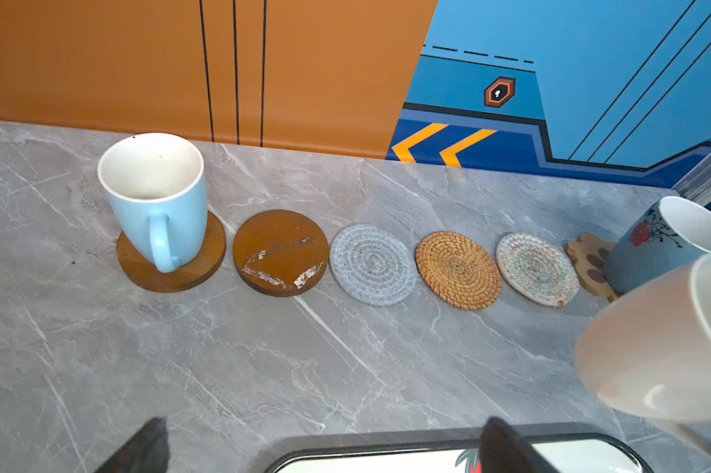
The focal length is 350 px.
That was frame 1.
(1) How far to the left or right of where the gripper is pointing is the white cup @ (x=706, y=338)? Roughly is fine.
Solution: Probably 19 cm right.
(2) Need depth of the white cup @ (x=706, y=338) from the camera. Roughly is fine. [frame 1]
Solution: Somewhere near 17 cm.
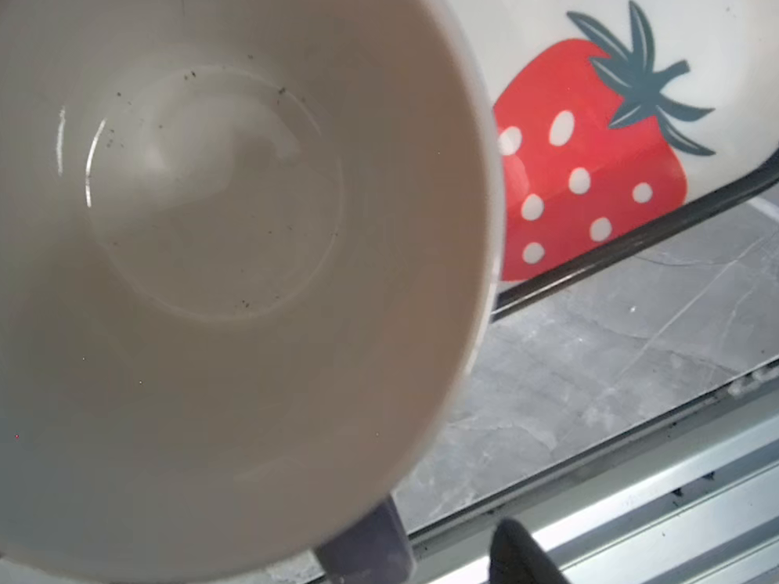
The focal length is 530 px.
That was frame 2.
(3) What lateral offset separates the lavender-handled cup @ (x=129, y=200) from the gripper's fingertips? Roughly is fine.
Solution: Looks like 5 cm left.
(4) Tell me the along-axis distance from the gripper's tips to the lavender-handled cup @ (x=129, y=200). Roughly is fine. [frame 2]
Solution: It's 6 cm.
